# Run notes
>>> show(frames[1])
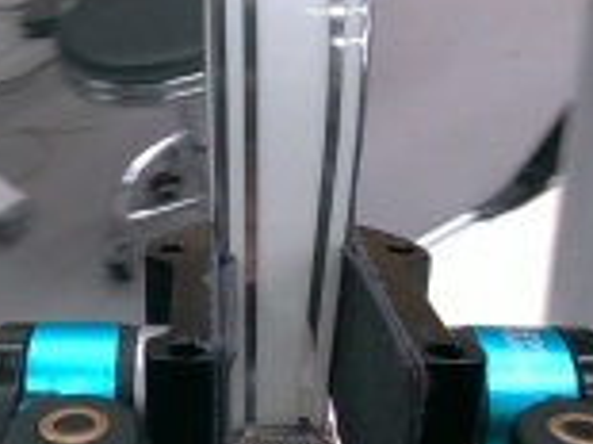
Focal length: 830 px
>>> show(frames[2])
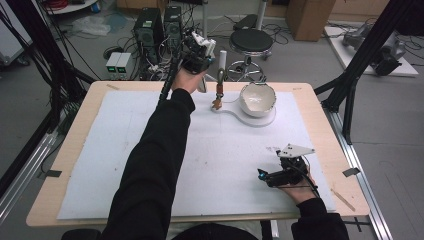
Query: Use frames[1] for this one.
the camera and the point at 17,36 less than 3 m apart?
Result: Yes.
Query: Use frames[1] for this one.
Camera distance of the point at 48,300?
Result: ~1.30 m.
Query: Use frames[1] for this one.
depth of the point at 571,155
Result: ~0.11 m.
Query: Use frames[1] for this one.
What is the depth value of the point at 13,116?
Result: ~1.71 m.
